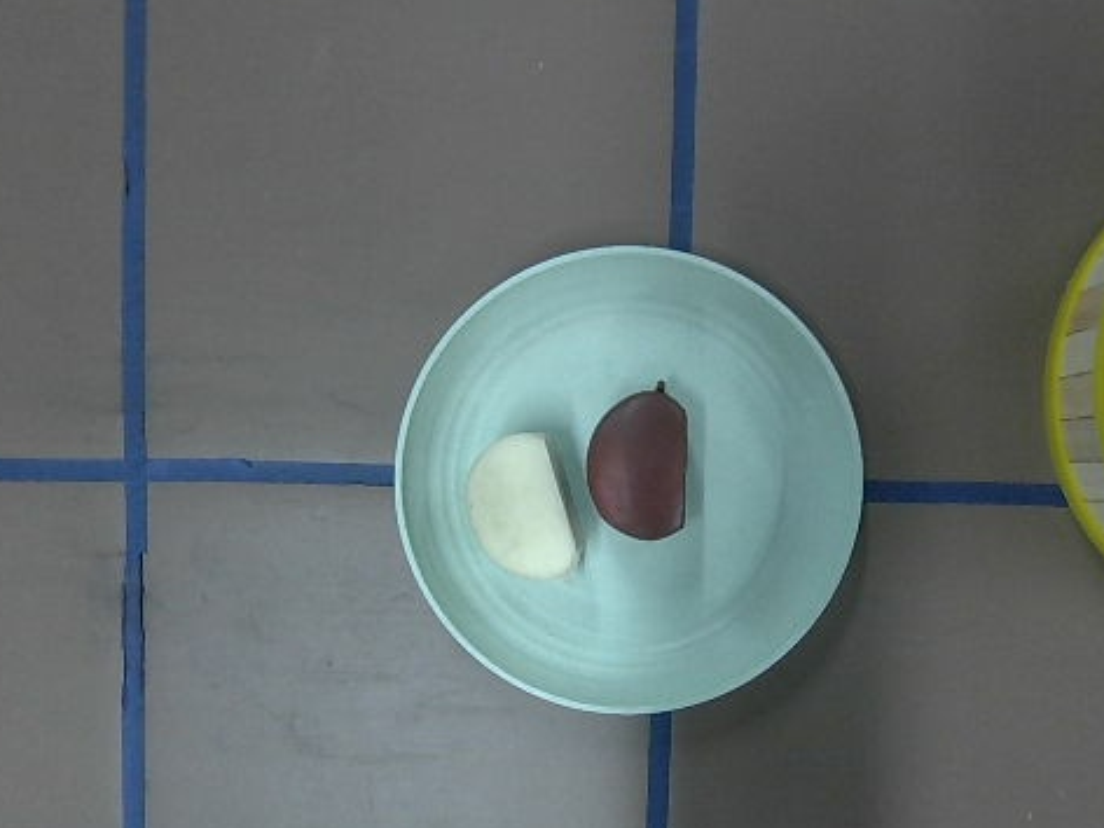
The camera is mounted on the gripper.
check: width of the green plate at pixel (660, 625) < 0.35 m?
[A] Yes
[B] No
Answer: A
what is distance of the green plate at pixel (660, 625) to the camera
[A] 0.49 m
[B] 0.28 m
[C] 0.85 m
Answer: A
